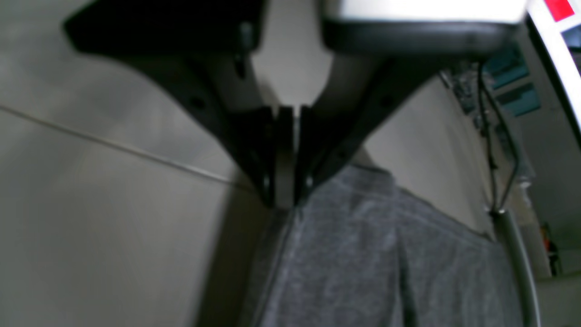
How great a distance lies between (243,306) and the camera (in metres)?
0.109

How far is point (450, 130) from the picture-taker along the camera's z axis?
0.497m

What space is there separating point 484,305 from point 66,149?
16.24 inches

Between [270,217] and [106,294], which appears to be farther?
[270,217]

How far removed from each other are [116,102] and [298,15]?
187 millimetres

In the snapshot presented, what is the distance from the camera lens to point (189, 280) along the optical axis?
0.326 ft

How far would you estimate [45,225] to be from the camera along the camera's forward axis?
77mm

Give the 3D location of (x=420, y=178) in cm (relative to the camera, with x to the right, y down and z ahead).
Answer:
(16.9, 2.0, 30.7)

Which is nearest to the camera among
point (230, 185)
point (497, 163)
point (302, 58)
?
point (230, 185)

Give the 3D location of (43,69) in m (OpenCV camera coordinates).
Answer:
(-0.092, -0.035, 0.088)

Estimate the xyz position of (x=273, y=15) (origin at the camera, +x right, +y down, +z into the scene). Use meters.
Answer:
(-0.014, -0.123, 0.200)

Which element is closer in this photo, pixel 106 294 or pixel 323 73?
pixel 106 294

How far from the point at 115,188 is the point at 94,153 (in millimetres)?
15

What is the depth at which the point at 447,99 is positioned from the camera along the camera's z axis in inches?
22.82

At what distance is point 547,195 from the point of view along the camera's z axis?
217.0 cm

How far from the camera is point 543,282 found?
0.435 meters

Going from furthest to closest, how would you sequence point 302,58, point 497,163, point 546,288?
point 497,163 → point 546,288 → point 302,58

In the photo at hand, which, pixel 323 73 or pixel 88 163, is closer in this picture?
pixel 88 163

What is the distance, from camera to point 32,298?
0.069 m

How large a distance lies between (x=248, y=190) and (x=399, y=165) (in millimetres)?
212

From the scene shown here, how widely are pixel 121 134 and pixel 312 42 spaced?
0.620ft

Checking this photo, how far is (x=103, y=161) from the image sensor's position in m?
0.093

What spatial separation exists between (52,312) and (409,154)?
0.334 meters
